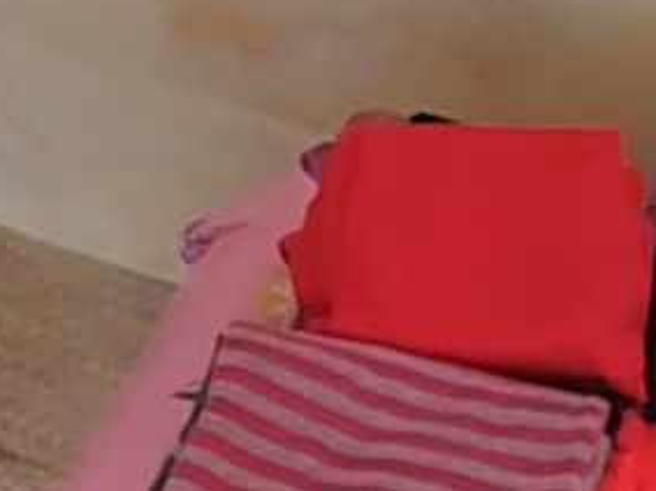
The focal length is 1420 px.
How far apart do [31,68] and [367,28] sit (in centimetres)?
41.6

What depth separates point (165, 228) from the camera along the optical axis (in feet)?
5.14

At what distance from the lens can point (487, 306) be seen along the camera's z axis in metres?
0.78

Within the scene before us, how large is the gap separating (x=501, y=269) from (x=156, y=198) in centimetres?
81.1

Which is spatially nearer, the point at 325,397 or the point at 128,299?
the point at 325,397

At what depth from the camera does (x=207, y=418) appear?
72.1cm

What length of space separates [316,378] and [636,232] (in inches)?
7.90

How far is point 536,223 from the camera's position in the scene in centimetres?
80.7

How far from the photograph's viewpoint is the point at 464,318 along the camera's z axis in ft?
2.54

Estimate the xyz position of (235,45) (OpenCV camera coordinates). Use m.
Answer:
(-0.094, -0.203, 1.431)

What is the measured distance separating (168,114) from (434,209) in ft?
2.22

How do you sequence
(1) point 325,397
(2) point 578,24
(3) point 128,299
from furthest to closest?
(3) point 128,299 → (2) point 578,24 → (1) point 325,397

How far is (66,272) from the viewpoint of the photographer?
1.63 meters

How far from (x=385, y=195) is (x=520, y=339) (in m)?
0.14

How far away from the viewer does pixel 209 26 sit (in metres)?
1.43

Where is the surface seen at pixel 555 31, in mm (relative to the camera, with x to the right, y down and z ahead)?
(209, -197, 1295)

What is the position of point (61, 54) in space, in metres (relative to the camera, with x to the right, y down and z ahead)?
(-0.284, -0.204, 1.504)

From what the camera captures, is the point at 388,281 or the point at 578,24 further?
the point at 578,24

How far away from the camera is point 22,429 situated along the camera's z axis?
149.7cm

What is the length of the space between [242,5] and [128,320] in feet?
1.32

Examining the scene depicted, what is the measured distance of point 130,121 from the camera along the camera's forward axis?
150.5 centimetres

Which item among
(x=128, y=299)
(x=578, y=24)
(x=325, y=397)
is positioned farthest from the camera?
(x=128, y=299)
